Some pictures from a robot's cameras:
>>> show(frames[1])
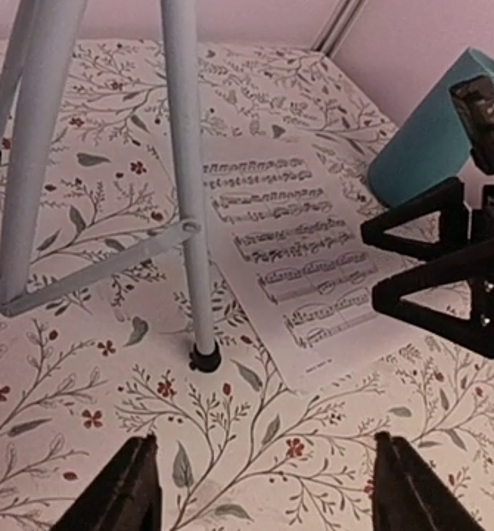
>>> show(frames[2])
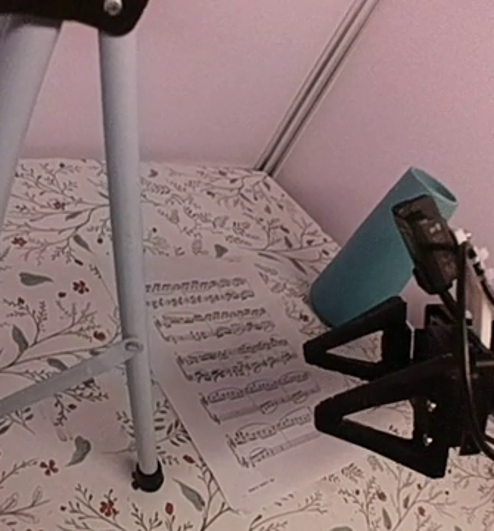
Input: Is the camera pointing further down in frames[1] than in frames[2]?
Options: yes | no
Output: yes
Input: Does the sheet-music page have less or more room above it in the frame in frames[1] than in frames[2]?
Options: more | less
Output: less
